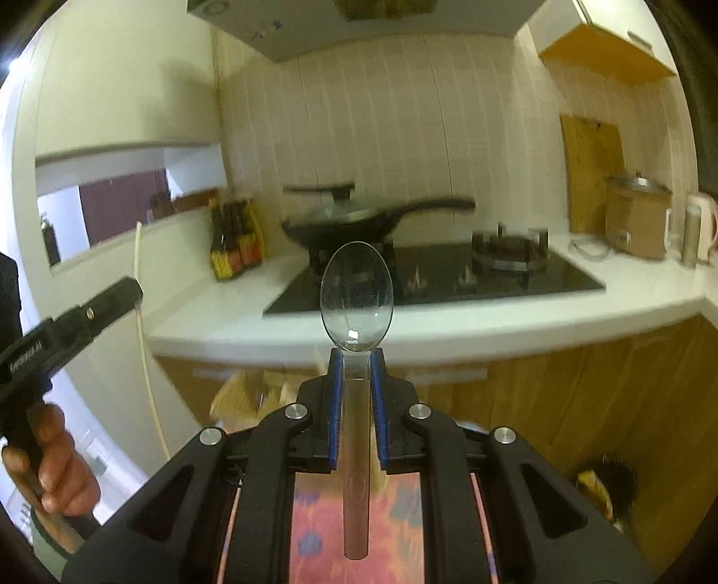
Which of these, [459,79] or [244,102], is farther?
[244,102]

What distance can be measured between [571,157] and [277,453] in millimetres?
1127

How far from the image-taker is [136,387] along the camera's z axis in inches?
19.72

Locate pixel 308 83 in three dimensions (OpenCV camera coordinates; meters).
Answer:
(-0.176, -0.741, 0.765)

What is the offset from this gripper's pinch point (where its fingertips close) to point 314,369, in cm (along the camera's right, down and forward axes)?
(-7.7, 9.7, 33.9)

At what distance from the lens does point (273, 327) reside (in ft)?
1.653

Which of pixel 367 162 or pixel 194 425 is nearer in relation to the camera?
pixel 194 425

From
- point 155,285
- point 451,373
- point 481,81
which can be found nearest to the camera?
point 451,373

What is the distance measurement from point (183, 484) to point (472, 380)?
47.9cm

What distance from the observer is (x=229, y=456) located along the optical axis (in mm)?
62

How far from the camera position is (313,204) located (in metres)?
0.954

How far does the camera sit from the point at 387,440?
70 mm

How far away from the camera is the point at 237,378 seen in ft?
1.025

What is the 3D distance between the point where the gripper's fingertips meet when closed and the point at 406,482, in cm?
27.2

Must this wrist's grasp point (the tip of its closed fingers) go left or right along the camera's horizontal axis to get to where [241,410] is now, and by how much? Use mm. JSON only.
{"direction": "left", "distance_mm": 133}

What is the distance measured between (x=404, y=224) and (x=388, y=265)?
30.1cm

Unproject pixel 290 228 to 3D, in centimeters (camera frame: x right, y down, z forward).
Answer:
(-15.1, -14.4, 59.8)

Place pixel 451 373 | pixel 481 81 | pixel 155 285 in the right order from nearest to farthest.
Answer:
pixel 451 373 < pixel 155 285 < pixel 481 81

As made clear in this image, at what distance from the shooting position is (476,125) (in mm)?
743

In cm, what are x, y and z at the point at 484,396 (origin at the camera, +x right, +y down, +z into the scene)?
(24.2, 19.7, 45.9)

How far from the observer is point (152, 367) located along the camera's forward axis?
22.26 inches

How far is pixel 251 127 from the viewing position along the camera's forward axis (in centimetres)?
85.7

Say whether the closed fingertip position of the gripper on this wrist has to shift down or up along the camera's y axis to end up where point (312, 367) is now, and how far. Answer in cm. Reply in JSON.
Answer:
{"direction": "down", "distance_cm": 9.4}

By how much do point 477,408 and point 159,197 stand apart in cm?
112.7

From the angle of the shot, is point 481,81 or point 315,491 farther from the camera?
point 481,81

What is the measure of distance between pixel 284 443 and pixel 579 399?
668 millimetres

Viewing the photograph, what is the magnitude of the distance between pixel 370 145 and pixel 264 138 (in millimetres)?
397
